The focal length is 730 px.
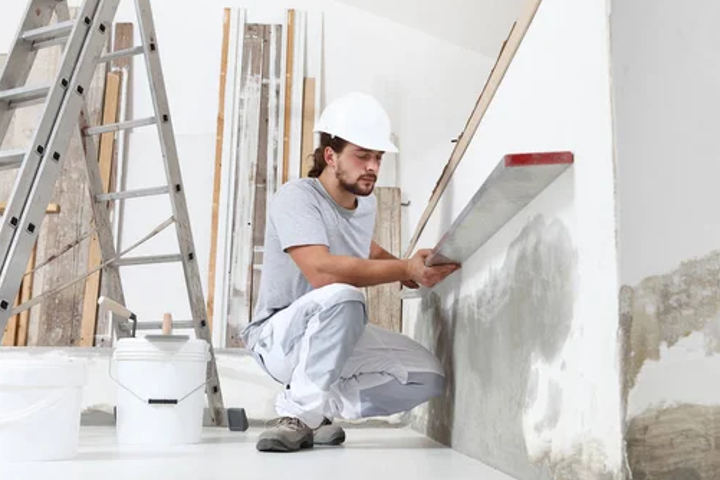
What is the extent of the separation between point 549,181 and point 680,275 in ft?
1.34

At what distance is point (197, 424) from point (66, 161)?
11.0 feet

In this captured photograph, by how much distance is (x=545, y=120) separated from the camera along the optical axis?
140 centimetres

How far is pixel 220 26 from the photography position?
557 cm

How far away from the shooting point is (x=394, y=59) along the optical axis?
18.1ft

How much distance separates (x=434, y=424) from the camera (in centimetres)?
274

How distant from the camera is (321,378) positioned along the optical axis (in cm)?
224

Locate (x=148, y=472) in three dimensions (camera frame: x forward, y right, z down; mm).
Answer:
(1606, -465, 511)

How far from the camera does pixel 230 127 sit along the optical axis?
17.4ft

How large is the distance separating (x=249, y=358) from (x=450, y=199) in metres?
1.63

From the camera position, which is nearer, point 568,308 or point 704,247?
point 704,247

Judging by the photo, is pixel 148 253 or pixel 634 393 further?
pixel 148 253

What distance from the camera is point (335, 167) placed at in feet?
8.44

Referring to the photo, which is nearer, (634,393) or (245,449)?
(634,393)

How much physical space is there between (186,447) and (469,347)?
932 millimetres

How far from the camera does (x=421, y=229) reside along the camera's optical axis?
3218 millimetres

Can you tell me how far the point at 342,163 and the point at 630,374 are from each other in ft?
5.45

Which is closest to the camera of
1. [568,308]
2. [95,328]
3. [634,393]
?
[634,393]

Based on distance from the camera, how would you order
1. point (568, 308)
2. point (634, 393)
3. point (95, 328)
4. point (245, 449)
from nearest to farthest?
point (634, 393)
point (568, 308)
point (245, 449)
point (95, 328)

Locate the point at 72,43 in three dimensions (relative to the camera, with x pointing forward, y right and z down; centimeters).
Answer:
(256, -100, -68)

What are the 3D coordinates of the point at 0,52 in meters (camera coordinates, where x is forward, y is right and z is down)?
(5.49, -2.68, -1.40)

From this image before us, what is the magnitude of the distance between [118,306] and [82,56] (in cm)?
88

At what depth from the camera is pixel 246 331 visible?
2.67 m
